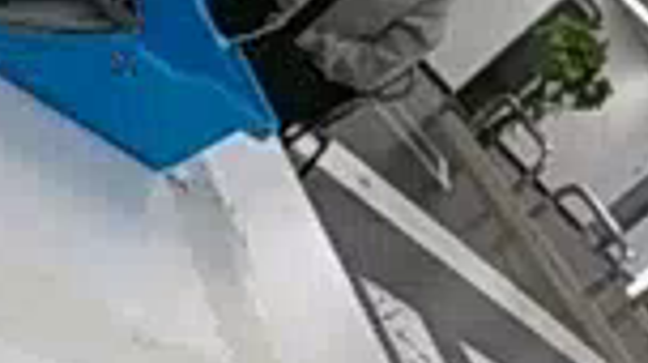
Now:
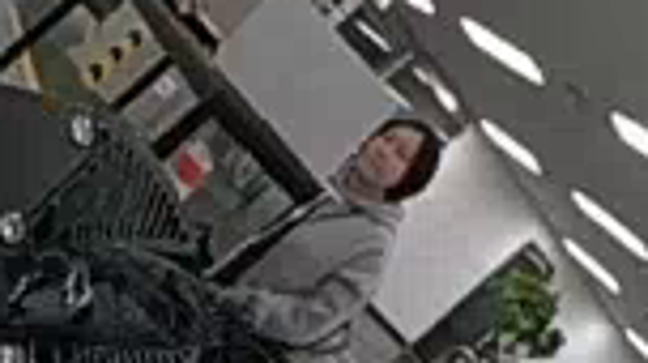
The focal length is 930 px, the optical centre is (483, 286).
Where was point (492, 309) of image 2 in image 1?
[538, 57]
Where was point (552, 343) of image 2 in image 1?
[598, 93]
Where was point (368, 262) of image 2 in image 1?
[431, 8]
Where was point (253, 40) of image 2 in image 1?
out of view
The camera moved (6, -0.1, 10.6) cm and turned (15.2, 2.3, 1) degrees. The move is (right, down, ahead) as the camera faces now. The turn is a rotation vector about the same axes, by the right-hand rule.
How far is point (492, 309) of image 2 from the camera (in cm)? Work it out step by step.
Same point in image 1: (538, 57)
Lens distortion: small
Without the rotation = (538, 57) rotated by (-15.2, -2.3, -1) degrees = (498, 308)
Disparity in x = 498 − 492 = 6 px, too small to triangulate
Depth ≈ 782.9 cm
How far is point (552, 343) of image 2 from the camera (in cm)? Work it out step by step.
Same point in image 1: (598, 93)
Lens distortion: small
Without the rotation = (598, 93) rotated by (-15.2, -2.3, -1) degrees = (557, 341)
Disparity in x = 557 − 552 = 5 px, too small to triangulate
Depth ≈ 785.8 cm
